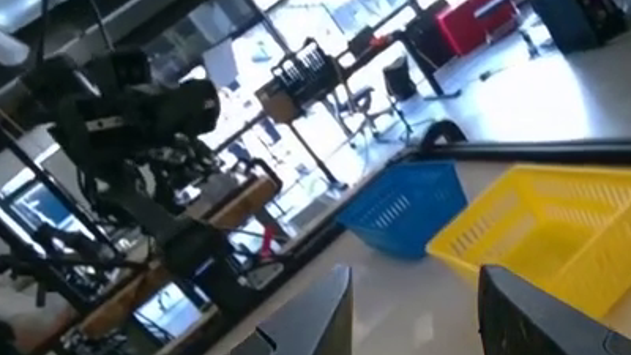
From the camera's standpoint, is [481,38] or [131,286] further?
[481,38]

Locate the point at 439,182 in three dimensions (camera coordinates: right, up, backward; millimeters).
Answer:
(134, -5, -545)

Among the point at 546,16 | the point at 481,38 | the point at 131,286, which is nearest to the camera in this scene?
the point at 131,286

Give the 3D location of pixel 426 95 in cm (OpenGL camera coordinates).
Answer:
(83.1, 60.7, -378.3)

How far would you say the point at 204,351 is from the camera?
79.5cm

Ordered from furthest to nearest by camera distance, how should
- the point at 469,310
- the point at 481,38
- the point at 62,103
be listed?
the point at 481,38 > the point at 62,103 > the point at 469,310

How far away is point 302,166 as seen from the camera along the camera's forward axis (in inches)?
137.53

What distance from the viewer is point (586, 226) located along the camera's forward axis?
0.371m

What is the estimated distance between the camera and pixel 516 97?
3334 mm

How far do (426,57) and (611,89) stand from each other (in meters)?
1.444

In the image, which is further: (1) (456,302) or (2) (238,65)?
(2) (238,65)

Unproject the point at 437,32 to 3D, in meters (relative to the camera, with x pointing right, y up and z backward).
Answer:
(0.898, 1.056, -3.727)

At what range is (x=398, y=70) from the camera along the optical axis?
3711 millimetres

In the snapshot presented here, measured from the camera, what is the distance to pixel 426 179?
626mm

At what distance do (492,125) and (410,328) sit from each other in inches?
117.79

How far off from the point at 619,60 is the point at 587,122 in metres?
0.667

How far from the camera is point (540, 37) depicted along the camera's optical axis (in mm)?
3781

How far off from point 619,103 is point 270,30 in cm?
223.7

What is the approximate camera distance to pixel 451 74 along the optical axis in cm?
380.1

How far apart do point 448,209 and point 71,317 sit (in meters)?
1.857

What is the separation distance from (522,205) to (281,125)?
3.073 meters

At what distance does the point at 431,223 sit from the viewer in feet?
1.783

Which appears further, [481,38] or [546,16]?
[481,38]
